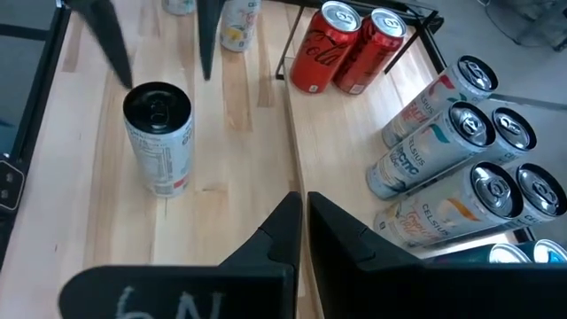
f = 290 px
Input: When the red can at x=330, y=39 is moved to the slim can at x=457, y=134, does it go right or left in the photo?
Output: Right.
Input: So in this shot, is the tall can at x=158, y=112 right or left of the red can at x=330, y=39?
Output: Left.
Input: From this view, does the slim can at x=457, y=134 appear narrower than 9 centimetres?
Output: Yes.
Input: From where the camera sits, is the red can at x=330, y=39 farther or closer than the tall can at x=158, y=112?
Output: Farther.
